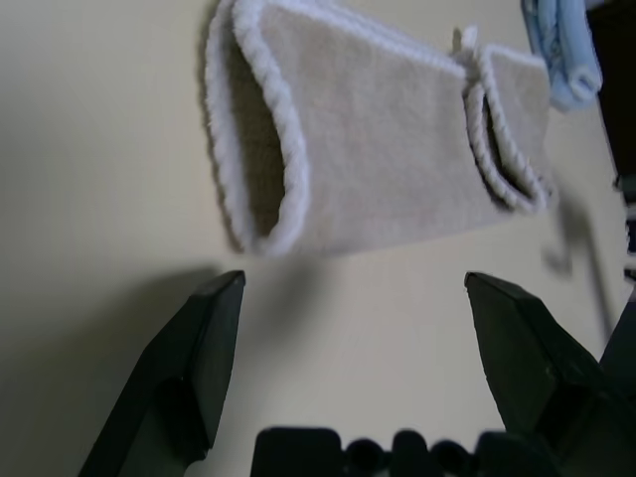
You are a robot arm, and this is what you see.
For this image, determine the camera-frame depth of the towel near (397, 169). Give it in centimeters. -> ~20.2cm
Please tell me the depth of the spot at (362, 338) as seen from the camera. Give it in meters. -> ~0.191m
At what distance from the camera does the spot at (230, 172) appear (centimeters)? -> ~14.8cm
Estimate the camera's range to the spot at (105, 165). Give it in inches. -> ~4.9in
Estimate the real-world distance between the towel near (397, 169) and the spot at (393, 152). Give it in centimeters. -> ~0.9cm
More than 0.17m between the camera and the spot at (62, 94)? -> nope
